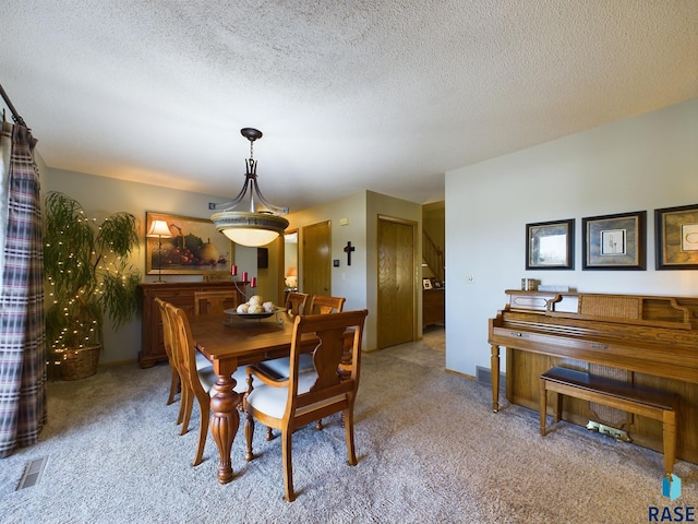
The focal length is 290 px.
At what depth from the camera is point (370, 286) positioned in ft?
13.9

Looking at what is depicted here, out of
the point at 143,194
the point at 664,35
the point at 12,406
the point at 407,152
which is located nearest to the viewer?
the point at 664,35

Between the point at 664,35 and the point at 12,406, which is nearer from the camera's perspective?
the point at 664,35

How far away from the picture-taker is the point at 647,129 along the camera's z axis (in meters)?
2.18

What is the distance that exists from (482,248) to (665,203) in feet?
4.50

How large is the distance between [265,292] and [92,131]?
4.38 meters

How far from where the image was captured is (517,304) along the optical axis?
2.57 metres

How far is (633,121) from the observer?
223cm

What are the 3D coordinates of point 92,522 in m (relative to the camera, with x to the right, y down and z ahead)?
(-1.22, 1.24, 1.36)

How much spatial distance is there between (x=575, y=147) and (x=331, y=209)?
10.8 ft

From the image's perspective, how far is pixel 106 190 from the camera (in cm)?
360

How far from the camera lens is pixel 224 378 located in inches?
62.1

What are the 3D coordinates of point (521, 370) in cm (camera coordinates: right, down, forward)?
(156, 98, 258)

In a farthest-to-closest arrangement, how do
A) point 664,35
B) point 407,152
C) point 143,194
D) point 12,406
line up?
point 143,194 → point 407,152 → point 12,406 → point 664,35

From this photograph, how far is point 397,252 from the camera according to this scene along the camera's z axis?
466 cm

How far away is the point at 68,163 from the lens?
3172mm

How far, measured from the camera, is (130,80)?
1.78m

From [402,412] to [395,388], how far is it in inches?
19.5

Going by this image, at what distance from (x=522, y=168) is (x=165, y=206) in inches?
176

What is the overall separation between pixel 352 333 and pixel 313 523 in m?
0.97

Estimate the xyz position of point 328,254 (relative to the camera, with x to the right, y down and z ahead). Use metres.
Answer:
(-0.34, -0.12, 4.86)

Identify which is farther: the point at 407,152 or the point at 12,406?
the point at 407,152

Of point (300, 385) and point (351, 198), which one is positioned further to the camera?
point (351, 198)
